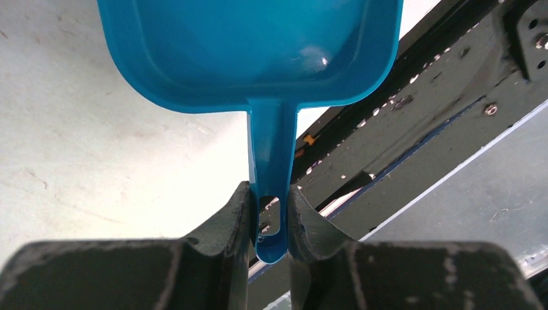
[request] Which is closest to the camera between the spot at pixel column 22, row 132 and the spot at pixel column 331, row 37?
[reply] From the camera's viewpoint, the closer of the spot at pixel column 22, row 132 and the spot at pixel column 331, row 37 is the spot at pixel column 331, row 37.
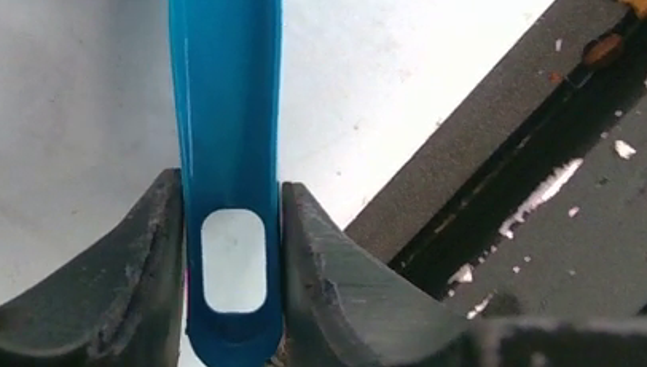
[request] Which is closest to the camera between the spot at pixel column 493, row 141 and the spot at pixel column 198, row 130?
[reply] From the camera's viewpoint, the closer of the spot at pixel column 493, row 141 and the spot at pixel column 198, row 130 is the spot at pixel column 198, row 130.
